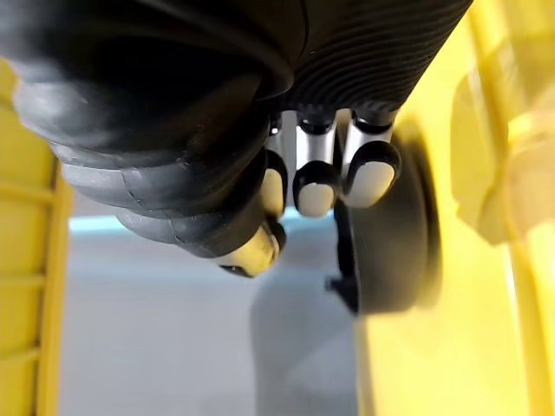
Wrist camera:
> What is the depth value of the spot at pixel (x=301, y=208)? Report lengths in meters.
0.141
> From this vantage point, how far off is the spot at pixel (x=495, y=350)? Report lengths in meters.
0.183
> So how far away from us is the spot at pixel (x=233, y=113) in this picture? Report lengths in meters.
0.071
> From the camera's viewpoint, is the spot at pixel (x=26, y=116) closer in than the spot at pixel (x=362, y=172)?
Yep
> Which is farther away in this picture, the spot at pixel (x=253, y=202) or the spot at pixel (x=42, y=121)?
spot at pixel (x=253, y=202)
